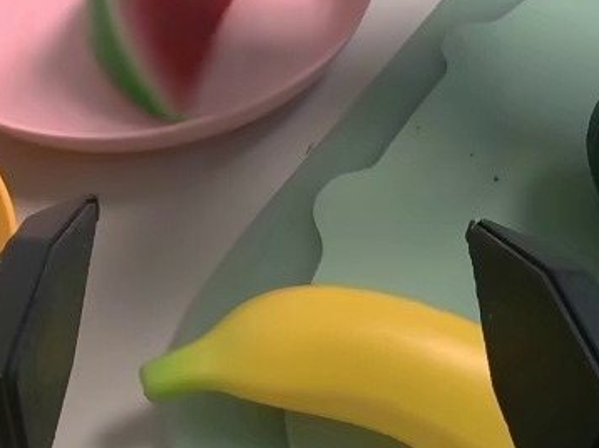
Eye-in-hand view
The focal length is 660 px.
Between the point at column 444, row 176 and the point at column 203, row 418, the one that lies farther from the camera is the point at column 444, row 176.
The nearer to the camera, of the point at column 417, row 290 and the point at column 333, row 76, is the point at column 417, row 290.
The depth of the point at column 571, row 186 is 24.8 centimetres.
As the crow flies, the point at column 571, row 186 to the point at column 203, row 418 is 15.3 centimetres.
